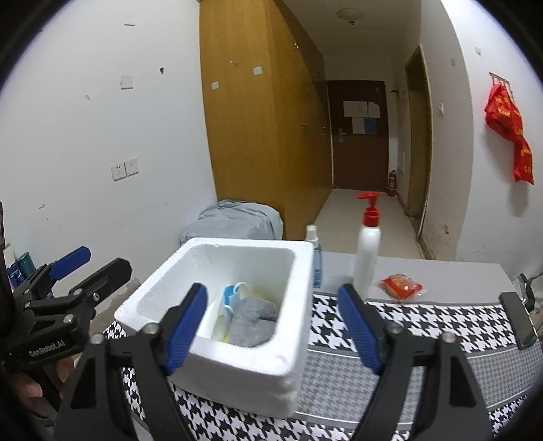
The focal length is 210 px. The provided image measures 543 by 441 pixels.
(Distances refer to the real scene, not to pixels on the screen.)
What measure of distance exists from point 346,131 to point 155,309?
379.5 cm

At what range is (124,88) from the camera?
733 mm

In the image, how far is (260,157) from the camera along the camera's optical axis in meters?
1.387

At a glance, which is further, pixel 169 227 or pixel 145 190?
pixel 169 227

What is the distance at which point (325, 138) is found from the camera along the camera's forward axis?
2.882 meters

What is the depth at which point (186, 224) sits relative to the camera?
1.400 meters

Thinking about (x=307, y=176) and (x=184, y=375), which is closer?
(x=184, y=375)

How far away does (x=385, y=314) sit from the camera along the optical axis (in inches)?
12.22

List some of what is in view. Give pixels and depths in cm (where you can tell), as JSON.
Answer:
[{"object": "white foam box", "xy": [217, 326]}, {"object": "blue-and-white mask", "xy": [230, 299], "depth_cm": 24.7}, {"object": "grey cloth", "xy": [253, 322], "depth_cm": 24.2}, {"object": "houndstooth tablecloth", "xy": [424, 326], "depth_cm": 26.3}, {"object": "small spray bottle", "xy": [317, 257]}, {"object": "red packet", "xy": [401, 286], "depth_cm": 33.6}]

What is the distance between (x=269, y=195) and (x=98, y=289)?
1439mm

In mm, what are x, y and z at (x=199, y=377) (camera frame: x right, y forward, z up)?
(-68, 150, -137)

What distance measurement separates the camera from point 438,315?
26.9cm

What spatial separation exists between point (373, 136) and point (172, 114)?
3.201 meters

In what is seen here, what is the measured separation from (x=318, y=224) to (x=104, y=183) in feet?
7.112

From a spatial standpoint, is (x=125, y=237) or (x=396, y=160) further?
(x=396, y=160)

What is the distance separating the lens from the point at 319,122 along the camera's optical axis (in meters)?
2.442

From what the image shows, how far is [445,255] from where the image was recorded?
1127mm

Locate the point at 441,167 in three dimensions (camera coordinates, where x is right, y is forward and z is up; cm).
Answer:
(138.8, 122.4, 52.1)
